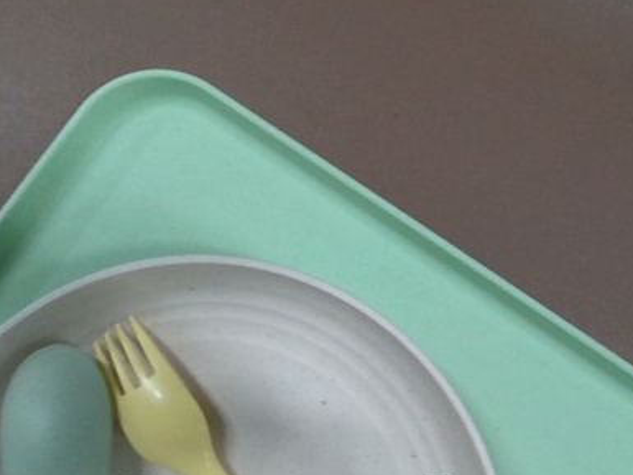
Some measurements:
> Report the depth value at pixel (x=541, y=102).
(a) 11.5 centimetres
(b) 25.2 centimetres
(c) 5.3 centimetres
(b) 25.2 centimetres
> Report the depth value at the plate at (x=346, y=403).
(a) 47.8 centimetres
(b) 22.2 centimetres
(b) 22.2 centimetres
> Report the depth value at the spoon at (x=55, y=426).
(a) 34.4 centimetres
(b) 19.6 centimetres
(b) 19.6 centimetres
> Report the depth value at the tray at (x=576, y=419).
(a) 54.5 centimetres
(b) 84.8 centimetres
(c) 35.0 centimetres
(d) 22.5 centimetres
(d) 22.5 centimetres
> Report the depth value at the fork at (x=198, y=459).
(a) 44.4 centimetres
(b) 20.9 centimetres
(b) 20.9 centimetres
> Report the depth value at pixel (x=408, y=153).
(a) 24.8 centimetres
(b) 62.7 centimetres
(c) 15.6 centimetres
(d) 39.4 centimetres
(a) 24.8 centimetres
